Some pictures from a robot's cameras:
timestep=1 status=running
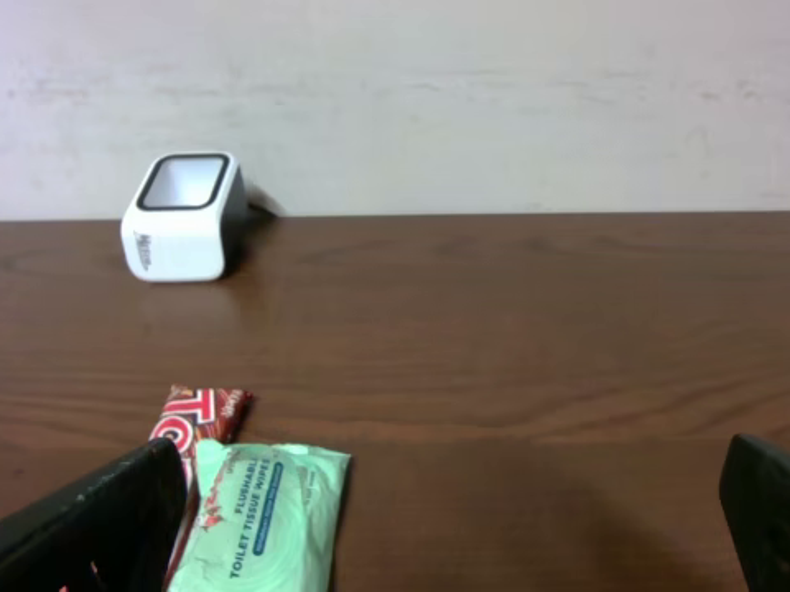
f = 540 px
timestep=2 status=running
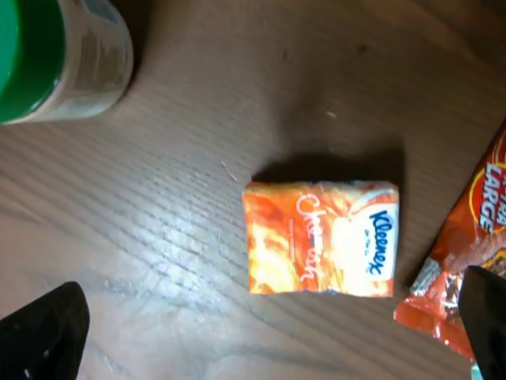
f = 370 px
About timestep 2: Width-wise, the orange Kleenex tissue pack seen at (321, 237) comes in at 0.068 m.
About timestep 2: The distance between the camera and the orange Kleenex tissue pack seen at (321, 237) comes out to 0.169 m.
